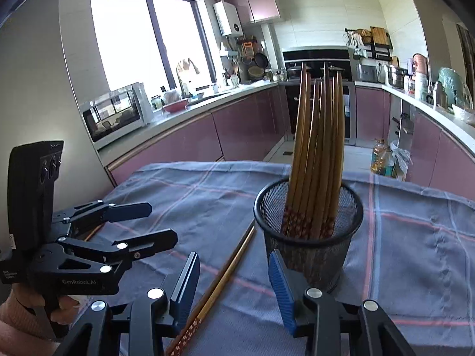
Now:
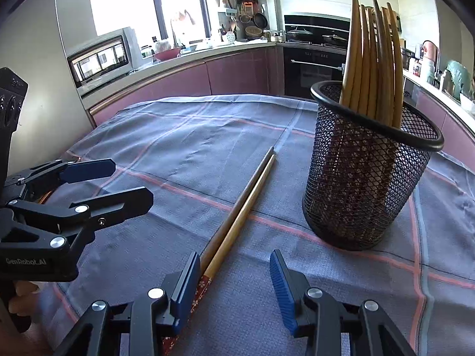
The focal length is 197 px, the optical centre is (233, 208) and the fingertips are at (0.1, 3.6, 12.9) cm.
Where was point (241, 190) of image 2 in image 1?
[226, 257]
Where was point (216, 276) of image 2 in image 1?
[206, 317]
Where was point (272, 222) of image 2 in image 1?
[245, 283]
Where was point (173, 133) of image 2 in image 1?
[180, 205]
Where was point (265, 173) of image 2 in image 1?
[246, 242]
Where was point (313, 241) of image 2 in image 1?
[272, 296]
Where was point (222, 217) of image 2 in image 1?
[212, 278]
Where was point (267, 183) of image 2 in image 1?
[246, 251]
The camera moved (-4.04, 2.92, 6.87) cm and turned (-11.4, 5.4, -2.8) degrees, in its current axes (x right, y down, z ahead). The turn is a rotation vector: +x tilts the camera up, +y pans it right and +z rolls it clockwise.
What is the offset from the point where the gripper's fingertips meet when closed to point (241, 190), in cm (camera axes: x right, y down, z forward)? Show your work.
Same point in image 1: (226, 257)
Lens distortion: small
Without the rotation = (226, 257) rotated by (11.4, -5.4, 2.8) degrees = (206, 216)
Shift in x = 206 - 241 = -35 px
Pixels from centre = 206 - 233 = -27 px
Depth = (focal length * move right - pixels from centre * move ahead) / shift = (197 * (-4.04) - (-27) * 6.87) / (-35) = (-795.88 - (-185.49)) / (-35) = -610.39 / (-35) = 17.4 cm
Right of the camera = (x - centre x) * depth / focal length = (241 - 233) * 17.4 / 197 = 0.7 cm
Down from the camera = (y - centre y) * depth / focal length = (190 - 208) * 17.4 / 197 = -1.6 cm
From the fingertips = (right, down, depth) - fingertips = (0.7, -1.6, 17.4) - (0.1, 3.6, 12.9) = (0.6, -5.2, 4.5) cm
Between the fingers? no
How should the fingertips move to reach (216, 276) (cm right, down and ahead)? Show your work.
Same point in image 1: (206, 317)
Lens distortion: too large to triangulate
Depth ≈ 12.7 cm
Right of the camera ≈ -1.2 cm
Down from the camera ≈ 4.6 cm
From the fingertips = (right, down, depth) - fingertips = (-1.2, 4.6, 12.7) - (0.1, 3.6, 12.9) = (-1.3, 1.0, -0.2) cm
Between the fingers? yes
